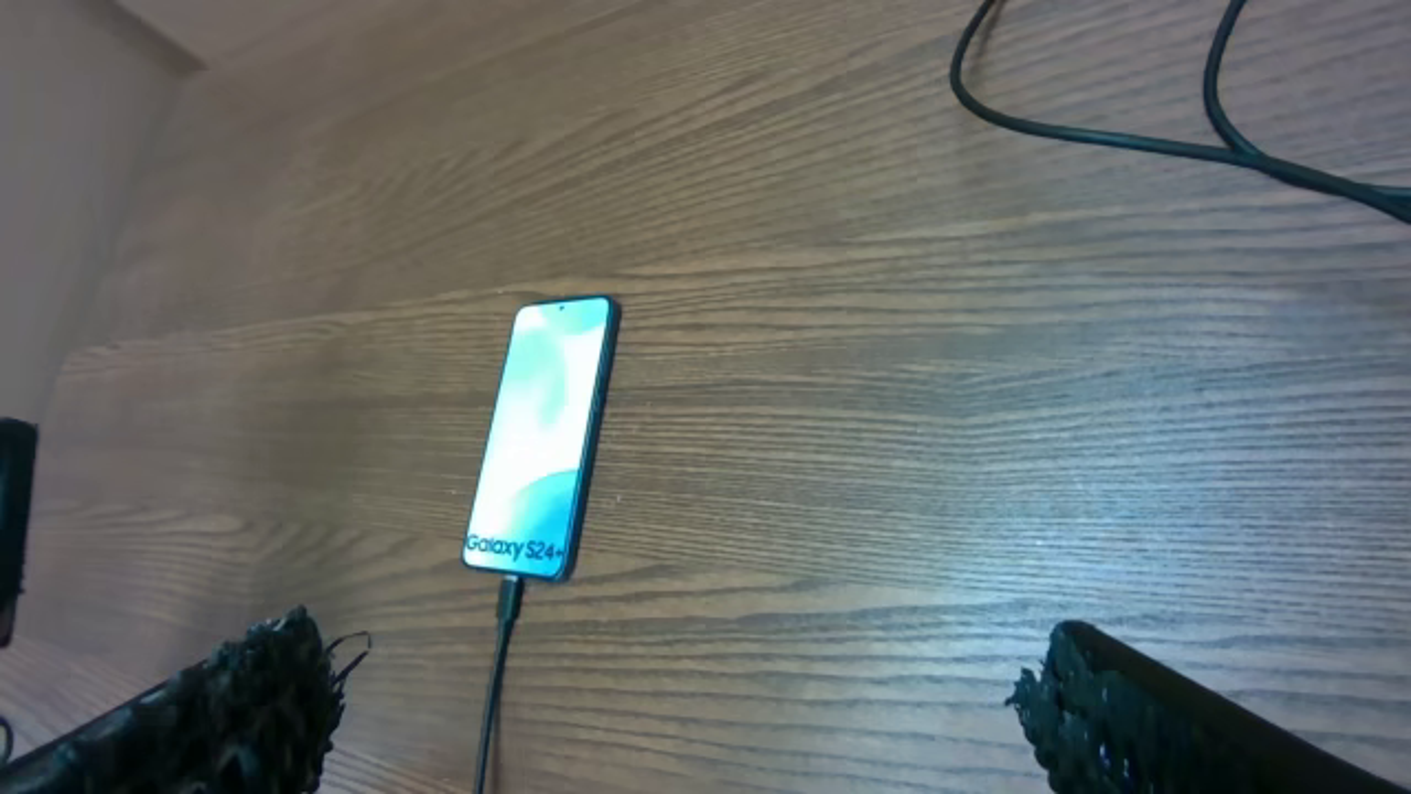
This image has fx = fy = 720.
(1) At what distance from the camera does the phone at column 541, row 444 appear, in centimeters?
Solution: Approximately 39.5 cm.
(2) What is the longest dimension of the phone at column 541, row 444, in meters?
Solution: Approximately 0.157 m.
